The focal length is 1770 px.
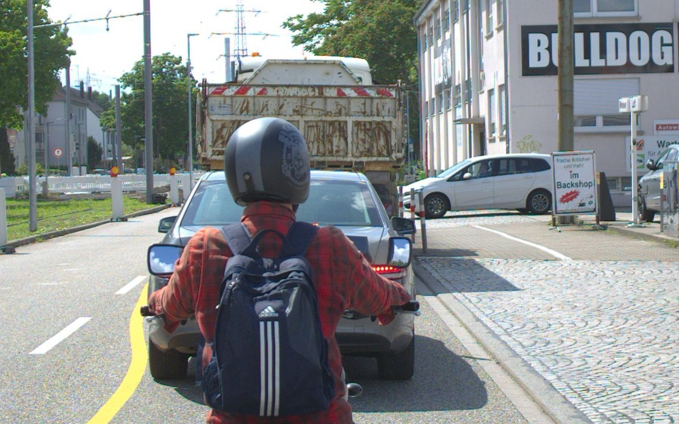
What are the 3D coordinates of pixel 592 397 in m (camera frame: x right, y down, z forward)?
(1.63, 1.18, 11.40)

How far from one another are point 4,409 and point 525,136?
129 feet

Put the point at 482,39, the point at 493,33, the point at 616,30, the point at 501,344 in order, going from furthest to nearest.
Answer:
the point at 482,39, the point at 493,33, the point at 616,30, the point at 501,344

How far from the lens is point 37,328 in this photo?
16.1 meters

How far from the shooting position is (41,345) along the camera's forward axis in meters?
14.7

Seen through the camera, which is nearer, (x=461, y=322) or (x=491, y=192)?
(x=461, y=322)

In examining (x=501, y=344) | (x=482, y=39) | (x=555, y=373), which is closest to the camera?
(x=555, y=373)

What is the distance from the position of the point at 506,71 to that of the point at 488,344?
133 ft

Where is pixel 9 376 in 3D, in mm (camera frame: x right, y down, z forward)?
(-2365, 1172, 12707)

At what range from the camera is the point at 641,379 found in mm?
12147

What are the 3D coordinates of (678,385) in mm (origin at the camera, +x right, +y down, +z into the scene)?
(2244, 1145, 11763)

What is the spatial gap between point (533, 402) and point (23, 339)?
539cm

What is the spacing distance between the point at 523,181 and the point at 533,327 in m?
30.6

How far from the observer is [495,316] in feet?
56.3

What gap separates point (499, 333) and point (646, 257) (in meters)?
9.71

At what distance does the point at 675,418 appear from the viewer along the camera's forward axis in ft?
33.6

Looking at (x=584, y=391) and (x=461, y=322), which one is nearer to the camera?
(x=584, y=391)

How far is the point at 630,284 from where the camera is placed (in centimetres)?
2037

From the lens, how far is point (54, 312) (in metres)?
17.7

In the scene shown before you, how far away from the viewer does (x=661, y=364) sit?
12872mm

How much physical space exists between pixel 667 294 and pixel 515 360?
17.7ft

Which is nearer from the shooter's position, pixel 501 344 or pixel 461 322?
pixel 501 344

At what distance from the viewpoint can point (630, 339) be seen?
48.3 ft
